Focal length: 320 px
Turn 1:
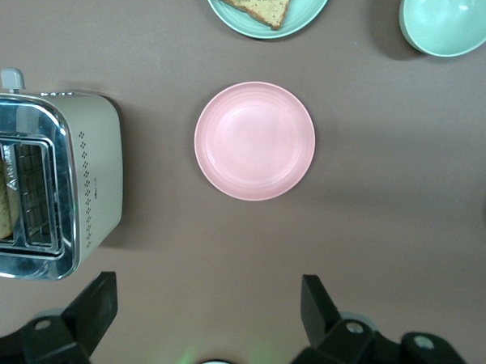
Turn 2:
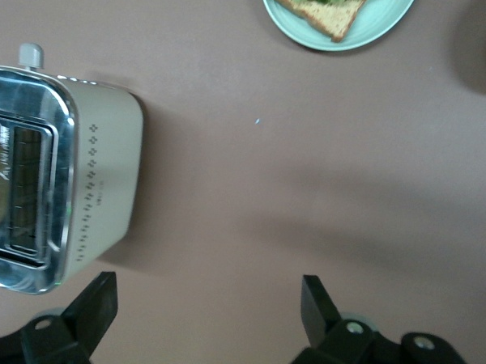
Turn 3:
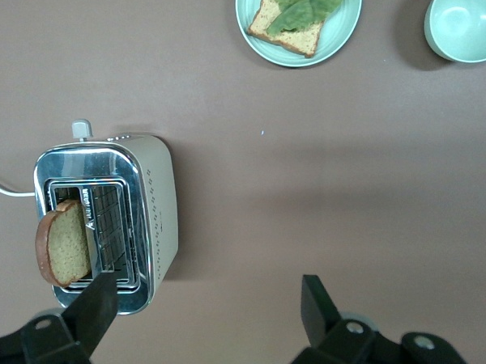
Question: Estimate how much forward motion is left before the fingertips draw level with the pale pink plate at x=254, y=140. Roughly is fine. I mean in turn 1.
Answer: 0.39 m

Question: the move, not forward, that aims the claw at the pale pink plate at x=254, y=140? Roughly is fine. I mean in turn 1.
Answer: right by 0.05 m and up by 0.09 m

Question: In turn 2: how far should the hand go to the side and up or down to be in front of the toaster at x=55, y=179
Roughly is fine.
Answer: left by 0.17 m and up by 0.04 m

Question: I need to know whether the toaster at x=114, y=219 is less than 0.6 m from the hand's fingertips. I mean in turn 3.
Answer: yes

